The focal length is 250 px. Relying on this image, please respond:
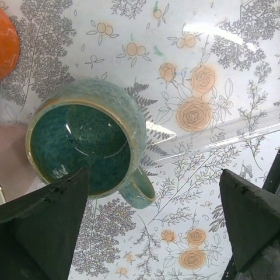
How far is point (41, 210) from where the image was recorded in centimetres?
9.1

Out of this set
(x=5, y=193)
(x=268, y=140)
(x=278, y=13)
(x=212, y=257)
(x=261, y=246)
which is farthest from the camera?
(x=212, y=257)

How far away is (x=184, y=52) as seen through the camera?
26.2cm

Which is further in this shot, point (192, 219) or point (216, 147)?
point (192, 219)

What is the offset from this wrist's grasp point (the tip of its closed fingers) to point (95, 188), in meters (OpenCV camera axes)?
(-0.050, 0.025, 0.091)

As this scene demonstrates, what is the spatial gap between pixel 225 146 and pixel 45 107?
0.666 ft

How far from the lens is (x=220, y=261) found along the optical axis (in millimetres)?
358

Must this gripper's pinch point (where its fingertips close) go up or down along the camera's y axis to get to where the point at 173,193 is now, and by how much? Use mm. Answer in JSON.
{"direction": "down", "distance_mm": 50}

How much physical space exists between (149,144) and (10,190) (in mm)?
153

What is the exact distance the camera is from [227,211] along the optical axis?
0.128 meters

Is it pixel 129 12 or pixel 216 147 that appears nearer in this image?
pixel 129 12

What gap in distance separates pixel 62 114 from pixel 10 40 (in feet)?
0.275

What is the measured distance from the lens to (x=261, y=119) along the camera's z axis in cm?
28.2

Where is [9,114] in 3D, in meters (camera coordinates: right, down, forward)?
(-0.149, -0.028, 0.296)

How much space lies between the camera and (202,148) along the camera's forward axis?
29.9cm

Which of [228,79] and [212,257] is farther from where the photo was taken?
[212,257]

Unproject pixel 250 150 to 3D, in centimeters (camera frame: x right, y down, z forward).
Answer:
(13.5, 1.3, 29.6)

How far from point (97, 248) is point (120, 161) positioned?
163 mm

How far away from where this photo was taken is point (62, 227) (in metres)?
0.109

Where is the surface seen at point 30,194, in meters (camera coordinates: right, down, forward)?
(-0.044, 0.023, 0.105)

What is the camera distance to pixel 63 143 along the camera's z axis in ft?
0.911

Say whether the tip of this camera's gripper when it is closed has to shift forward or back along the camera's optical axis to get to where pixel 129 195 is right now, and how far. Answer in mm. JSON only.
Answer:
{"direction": "forward", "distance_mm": 93}

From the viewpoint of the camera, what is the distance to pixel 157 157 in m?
0.305

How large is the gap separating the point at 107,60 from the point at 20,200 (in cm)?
20.3

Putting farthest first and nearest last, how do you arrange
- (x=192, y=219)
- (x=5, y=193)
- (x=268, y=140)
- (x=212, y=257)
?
(x=212, y=257) > (x=192, y=219) > (x=268, y=140) > (x=5, y=193)

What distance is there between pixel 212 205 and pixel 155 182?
0.082 metres

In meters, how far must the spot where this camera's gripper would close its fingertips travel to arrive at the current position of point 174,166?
0.164
